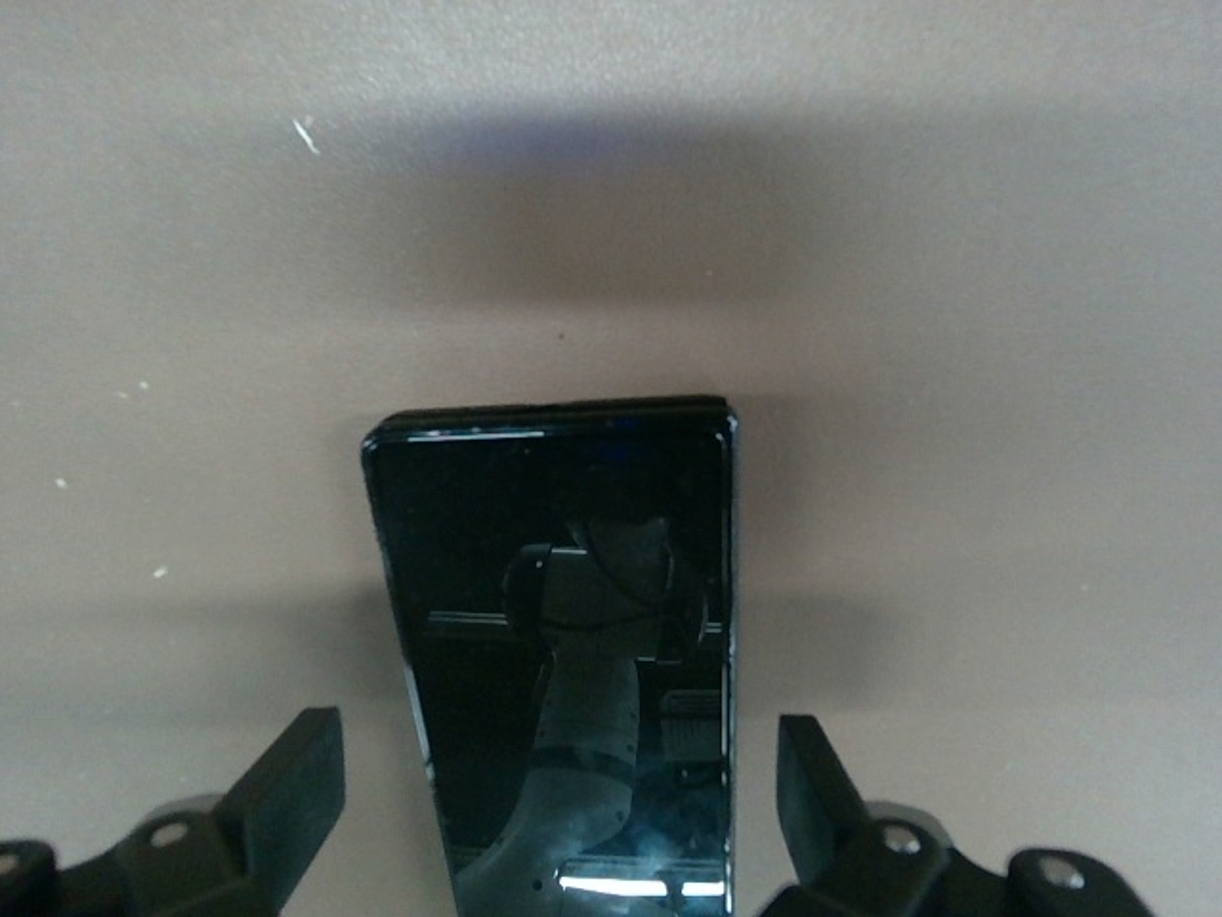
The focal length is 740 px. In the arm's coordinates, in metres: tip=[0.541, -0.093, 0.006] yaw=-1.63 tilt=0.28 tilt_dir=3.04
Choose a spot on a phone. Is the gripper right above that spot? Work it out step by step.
Phone: pixel (554, 631)
Going straight down, the gripper lands at: (567, 730)
Offset right in the image ≈ -0.002 m
Offset up in the image ≈ 0.027 m
Image right, in the arm's axes = (cos(yaw), sin(yaw)) = (cos(-1.63), sin(-1.63)) = (-0.059, -0.998)
Image up, in the arm's axes = (-sin(yaw), cos(yaw)) = (0.998, -0.059)
Move = offset right · image right + offset up · image up = -0.002 · (-0.059, -0.998) + 0.027 · (0.998, -0.059) = (0.027, 0.000) m
Target = tip + move = (0.541, -0.093) + (0.027, 0.000) = (0.568, -0.093) m
Length of the move = √(0.027² + 0.000²) = 0.027 m
Lined up (within 0.02 m)? 0.027 ≥ 0.02, so no
